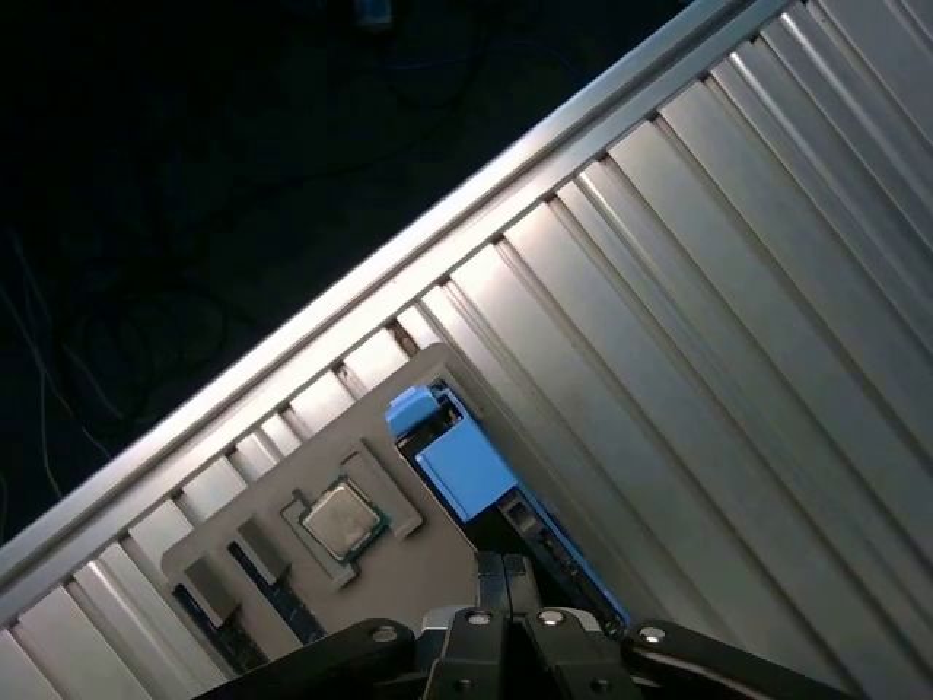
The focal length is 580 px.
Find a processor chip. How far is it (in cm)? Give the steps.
Location: (341, 518)
Edge pixels: (319, 498), (365, 543)
Apparent span = sqrt((365 - 319)**2 + (543 - 498)**2) = 64 px
True span ~ 3.5 cm
Distance = focal length * true span / apparent span = 580 * 3.5 / 64 = 31.7 cm
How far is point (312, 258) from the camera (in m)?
1.16
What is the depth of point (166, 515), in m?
0.33
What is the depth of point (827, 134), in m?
0.34
